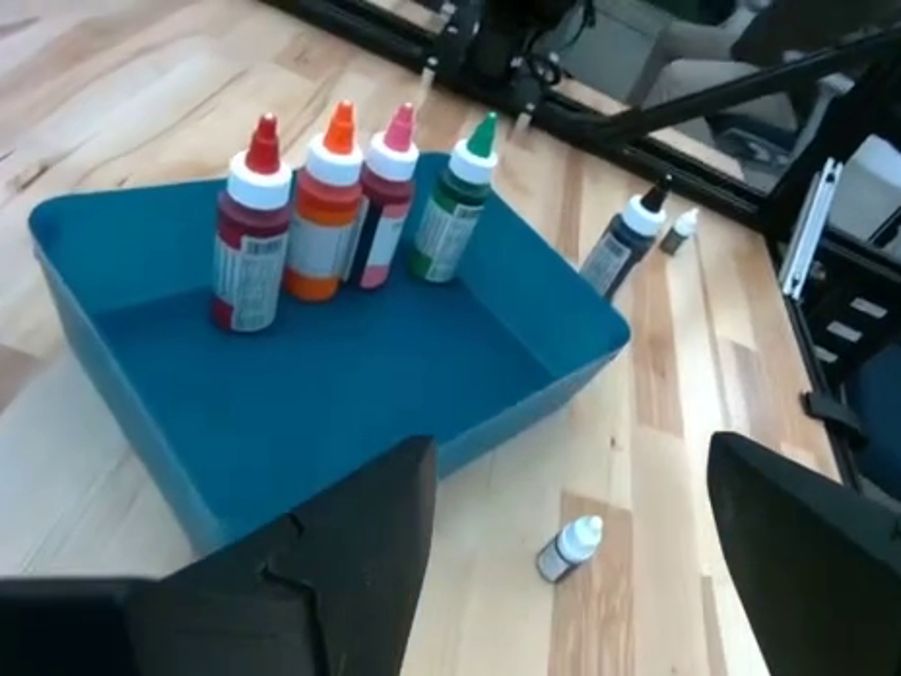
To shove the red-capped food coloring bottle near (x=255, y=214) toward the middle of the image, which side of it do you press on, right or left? left
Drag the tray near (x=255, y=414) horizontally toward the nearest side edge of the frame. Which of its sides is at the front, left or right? left
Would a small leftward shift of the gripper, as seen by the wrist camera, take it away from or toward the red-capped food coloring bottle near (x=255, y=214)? toward
